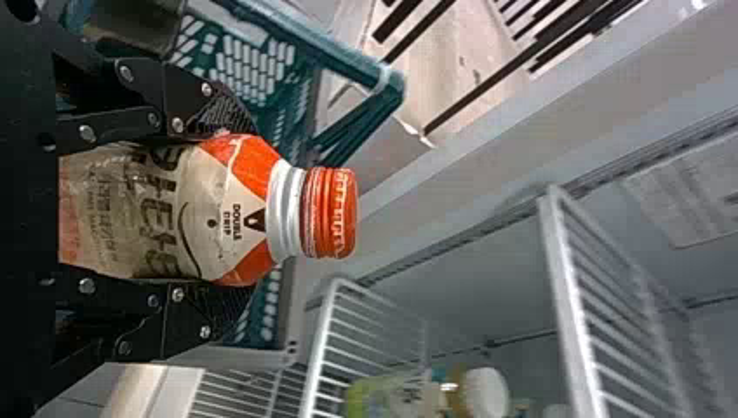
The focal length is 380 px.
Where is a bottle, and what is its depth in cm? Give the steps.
Location: (190, 211)
Edge pixels: (207, 140), (207, 279)
Size in pixels = 279 − 140 = 139 px
Actual size ≈ 5.1 cm
Depth = focal length × actual size ÷ size in pixels = 380 × 5.1 ÷ 139 = 13.9 cm
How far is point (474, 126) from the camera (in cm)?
32.6
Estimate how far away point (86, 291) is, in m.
0.095
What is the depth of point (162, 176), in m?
0.135
